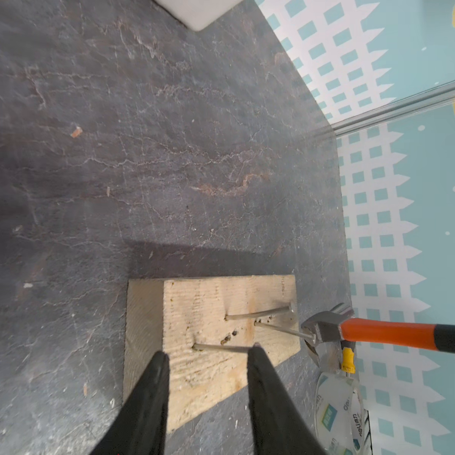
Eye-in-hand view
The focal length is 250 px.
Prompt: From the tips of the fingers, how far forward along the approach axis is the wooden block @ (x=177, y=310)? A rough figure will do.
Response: The wooden block @ (x=177, y=310): 2in.

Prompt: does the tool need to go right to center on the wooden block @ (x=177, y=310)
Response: no

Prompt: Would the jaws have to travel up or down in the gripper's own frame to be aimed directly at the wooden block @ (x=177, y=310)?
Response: It's down in the gripper's frame.

